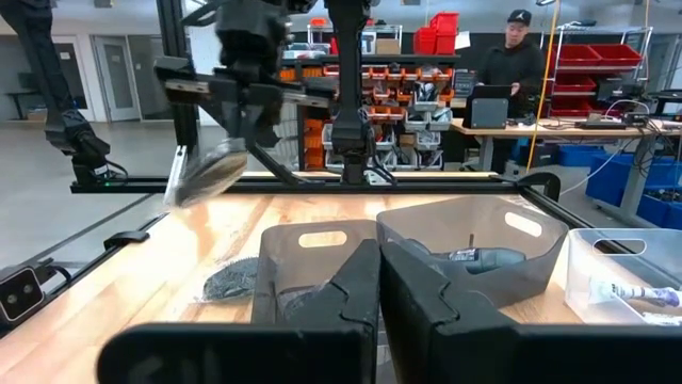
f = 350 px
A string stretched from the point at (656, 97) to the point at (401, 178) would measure 3.28 metres.
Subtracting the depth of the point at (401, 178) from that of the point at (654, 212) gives 1.74 metres.
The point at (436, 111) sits 2.29 metres from the camera.
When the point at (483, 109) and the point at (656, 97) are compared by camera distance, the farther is the point at (656, 97).
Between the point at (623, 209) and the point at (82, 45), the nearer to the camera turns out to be the point at (623, 209).
